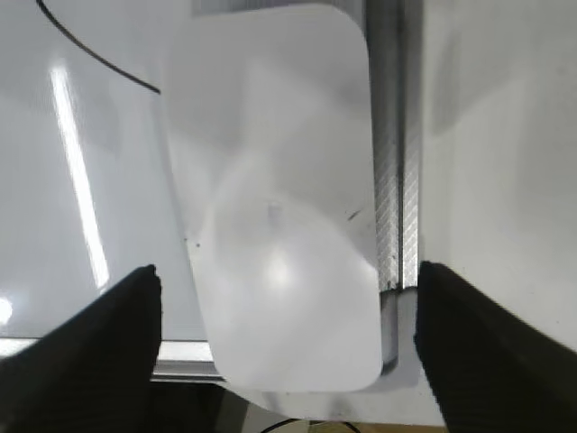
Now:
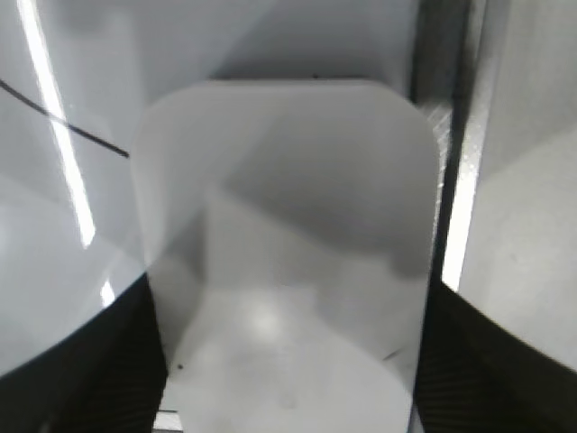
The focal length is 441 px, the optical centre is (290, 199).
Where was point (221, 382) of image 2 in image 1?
[221, 258]
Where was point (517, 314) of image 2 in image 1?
[470, 243]
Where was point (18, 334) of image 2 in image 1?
[57, 278]
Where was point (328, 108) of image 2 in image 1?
[290, 34]
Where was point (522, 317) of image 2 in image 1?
[475, 246]
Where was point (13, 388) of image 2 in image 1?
on the gripper
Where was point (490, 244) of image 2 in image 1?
[438, 177]
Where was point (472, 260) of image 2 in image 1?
[426, 192]
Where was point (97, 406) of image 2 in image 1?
on the gripper
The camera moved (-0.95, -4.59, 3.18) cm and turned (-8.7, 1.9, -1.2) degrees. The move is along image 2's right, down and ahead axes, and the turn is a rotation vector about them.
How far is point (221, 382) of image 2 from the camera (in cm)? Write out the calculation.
Same point in image 1: (221, 258)
Lens distortion: small
Without the rotation = (221, 258) rotated by (8.7, -1.9, 1.2) degrees = (206, 189)
Shift in y = 189 − 382 = -193 px
Pixels from centre = 189 − 199 = -10 px
Depth = (focal length × move down − pixels from centre × move ahead) ÷ shift = (441 × (-4.59) − (-10) × 3.18) ÷ (-193) = (-2024.19 − (-31.8)) ÷ (-193) = -1992.39 ÷ (-193) = 10.3 cm
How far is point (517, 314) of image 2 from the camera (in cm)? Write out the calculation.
Same point in image 1: (470, 243)
Lens distortion: small
Without the rotation = (470, 243) rotated by (8.7, -1.9, 1.2) degrees = (452, 179)
Shift in y = 179 − 314 = -135 px
Pixels from centre = 179 − 199 = -20 px
Depth = (focal length × move down − pixels from centre × move ahead) ÷ shift = (441 × (-4.59) − (-20) × 3.18) ÷ (-135) = (-2024.19 − (-63.6)) ÷ (-135) = -1960.59 ÷ (-135) = 14.5 cm
